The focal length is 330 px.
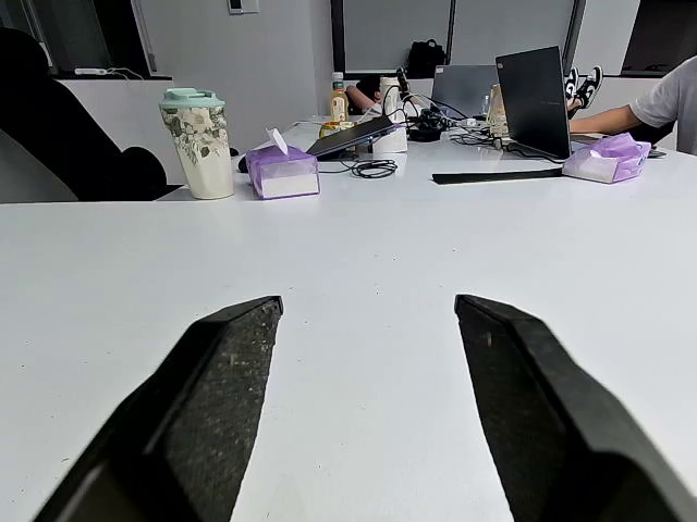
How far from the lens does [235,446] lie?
0.229 ft

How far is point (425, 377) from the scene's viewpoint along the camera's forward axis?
0.211m

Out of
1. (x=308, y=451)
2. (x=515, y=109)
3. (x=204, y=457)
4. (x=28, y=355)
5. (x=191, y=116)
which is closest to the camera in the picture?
(x=204, y=457)

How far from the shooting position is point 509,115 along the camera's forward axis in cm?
89.7

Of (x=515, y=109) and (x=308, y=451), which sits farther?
(x=515, y=109)

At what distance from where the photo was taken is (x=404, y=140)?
818mm

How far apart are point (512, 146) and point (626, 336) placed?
795 millimetres

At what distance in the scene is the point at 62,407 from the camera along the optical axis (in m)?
0.194

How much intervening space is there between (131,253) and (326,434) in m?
0.334

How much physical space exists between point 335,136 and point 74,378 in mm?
738

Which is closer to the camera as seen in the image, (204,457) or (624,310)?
(204,457)

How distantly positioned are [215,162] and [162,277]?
23.5 cm

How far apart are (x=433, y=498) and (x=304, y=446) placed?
0.220ft

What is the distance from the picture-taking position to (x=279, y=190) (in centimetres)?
52.2

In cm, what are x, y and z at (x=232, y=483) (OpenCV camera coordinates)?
(-2.6, 4.2, 6.8)

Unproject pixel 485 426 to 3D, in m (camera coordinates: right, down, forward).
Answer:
(0.030, 0.035, 0.079)

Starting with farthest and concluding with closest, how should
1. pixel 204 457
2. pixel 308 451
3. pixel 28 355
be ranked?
pixel 28 355, pixel 308 451, pixel 204 457

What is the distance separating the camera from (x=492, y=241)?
388mm

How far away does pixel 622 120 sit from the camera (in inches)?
38.98

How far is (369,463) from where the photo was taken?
0.164 meters

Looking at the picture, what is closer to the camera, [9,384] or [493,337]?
[493,337]

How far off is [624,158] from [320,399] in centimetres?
65.8

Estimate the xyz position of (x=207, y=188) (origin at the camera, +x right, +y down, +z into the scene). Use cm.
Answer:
(-23.1, -14.3, 50.5)
